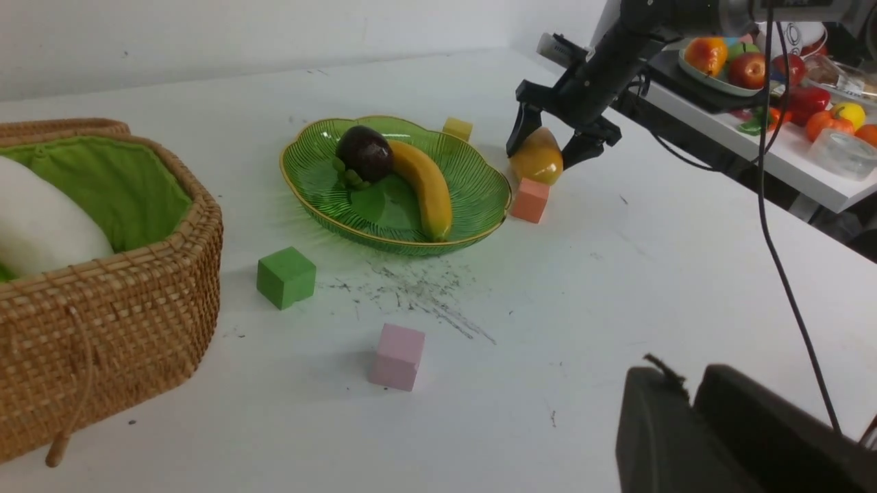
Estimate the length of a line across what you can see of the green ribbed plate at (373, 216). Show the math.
Actual span ≈ 24.8 cm
Opposite edges: (284, 149), (502, 221)
Span in the image = √((502 − 284)² + (221 − 149)²) = 230 px
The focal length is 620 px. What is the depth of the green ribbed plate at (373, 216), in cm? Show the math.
Distance = focal length × actual span / span in the image = 620 × 24.8 / 230 = 66.9 cm
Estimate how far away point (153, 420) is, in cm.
42.5
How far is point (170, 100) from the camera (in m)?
0.78
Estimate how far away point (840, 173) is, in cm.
110.9
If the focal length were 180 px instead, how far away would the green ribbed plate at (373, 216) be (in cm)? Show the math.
Distance = focal length × actual span / span in the image = 180 × 24.8 / 230 = 19.4 cm
